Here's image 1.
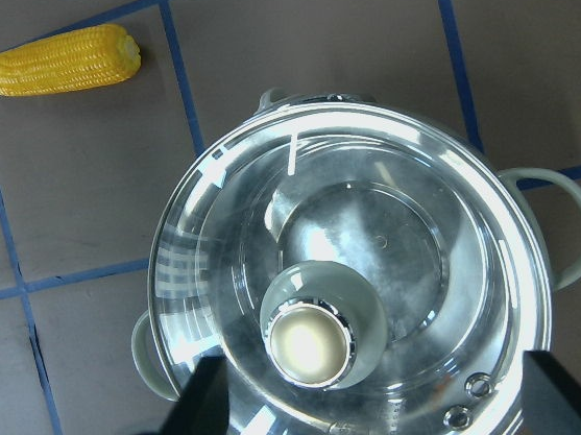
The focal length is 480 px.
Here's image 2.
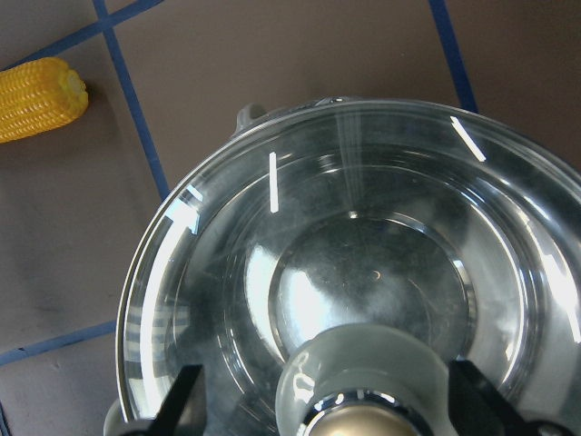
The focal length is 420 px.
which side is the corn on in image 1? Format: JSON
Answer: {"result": "left"}
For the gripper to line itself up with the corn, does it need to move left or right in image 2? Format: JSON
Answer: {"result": "left"}
